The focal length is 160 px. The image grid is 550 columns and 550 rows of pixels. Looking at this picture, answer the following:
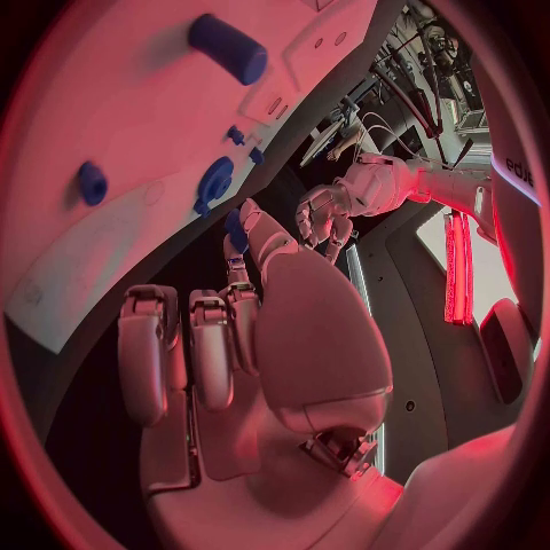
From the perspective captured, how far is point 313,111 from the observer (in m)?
0.31

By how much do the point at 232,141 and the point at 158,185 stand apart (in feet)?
0.34

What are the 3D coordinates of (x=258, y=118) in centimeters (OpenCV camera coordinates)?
(-1.5, -15.3, 15.1)

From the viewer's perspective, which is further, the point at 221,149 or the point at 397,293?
the point at 397,293

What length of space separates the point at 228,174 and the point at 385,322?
194.7 cm

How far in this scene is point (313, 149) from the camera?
1.34m

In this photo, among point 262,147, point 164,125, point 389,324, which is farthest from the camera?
point 389,324

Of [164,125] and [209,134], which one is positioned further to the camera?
[209,134]

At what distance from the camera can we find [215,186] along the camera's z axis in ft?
0.60

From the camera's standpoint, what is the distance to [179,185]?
0.14 m

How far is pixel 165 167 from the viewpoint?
96mm

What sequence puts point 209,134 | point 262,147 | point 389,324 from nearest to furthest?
1. point 209,134
2. point 262,147
3. point 389,324

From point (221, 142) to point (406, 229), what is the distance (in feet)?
9.35

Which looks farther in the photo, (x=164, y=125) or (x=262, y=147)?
(x=262, y=147)

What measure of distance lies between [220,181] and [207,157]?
0.04 metres

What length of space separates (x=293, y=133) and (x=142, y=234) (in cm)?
41.2

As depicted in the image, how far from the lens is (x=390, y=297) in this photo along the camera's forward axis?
157.2 centimetres

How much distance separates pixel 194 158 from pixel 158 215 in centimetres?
6.2

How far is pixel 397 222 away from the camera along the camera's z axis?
2.13 m

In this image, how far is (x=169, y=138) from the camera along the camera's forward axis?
7.7 centimetres

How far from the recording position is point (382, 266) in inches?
77.56

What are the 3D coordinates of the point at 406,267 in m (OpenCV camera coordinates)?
(1.786, -0.080, 1.567)

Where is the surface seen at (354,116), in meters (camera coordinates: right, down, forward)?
(0.776, -1.176, 1.007)
